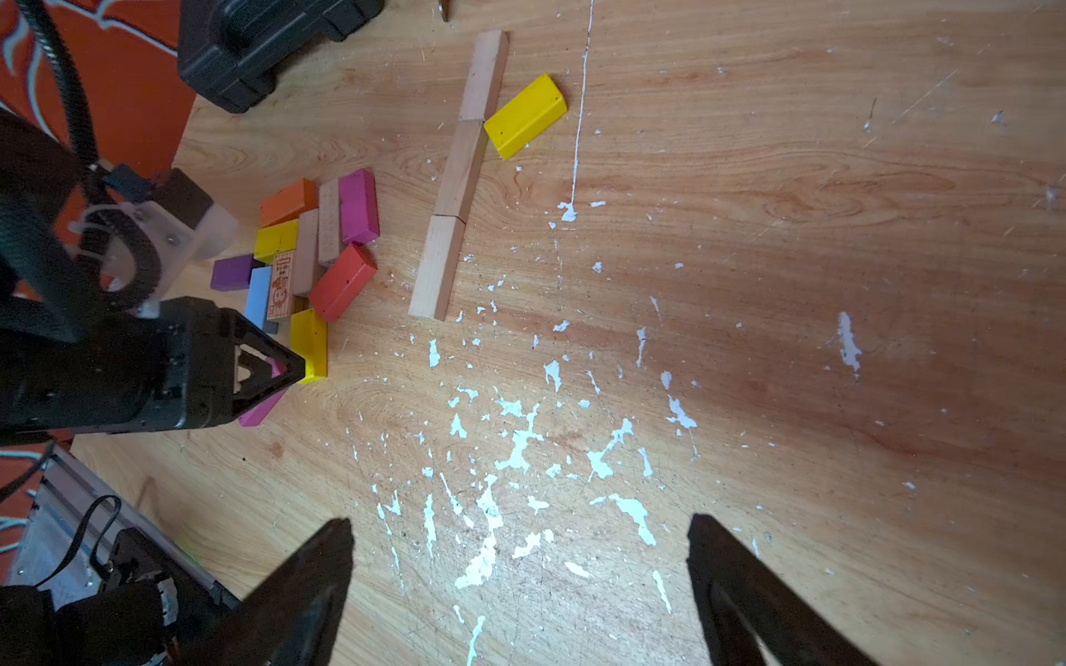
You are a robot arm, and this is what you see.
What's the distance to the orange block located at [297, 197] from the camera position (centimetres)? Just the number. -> 36.4
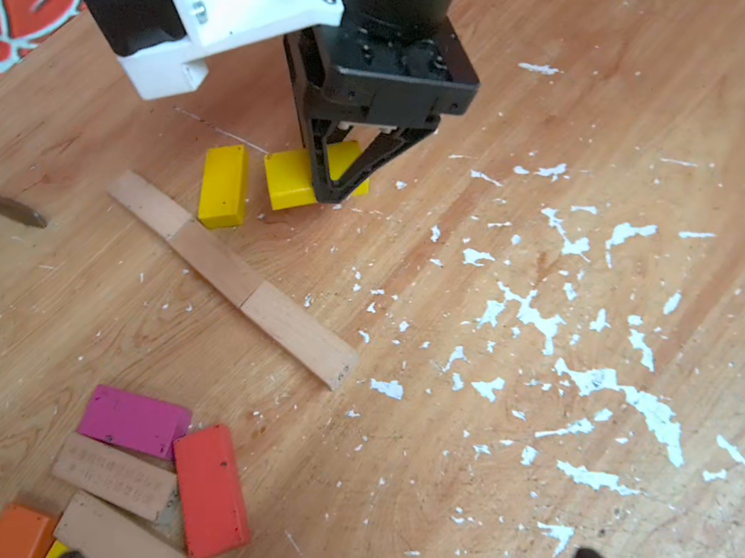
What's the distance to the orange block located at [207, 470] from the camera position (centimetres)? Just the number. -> 25.9
